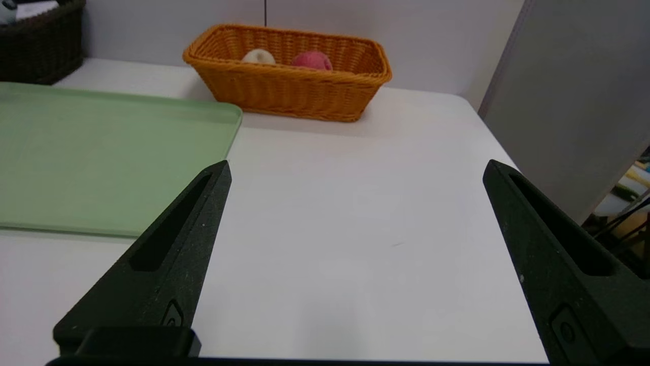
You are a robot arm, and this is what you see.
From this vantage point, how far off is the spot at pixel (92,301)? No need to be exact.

6 cm

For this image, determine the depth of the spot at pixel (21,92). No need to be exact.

47 cm

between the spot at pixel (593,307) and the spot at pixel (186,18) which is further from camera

The spot at pixel (186,18)

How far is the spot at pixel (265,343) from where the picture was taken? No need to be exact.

24 cm

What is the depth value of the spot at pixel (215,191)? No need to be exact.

10 cm

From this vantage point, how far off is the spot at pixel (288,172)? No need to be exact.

40 cm

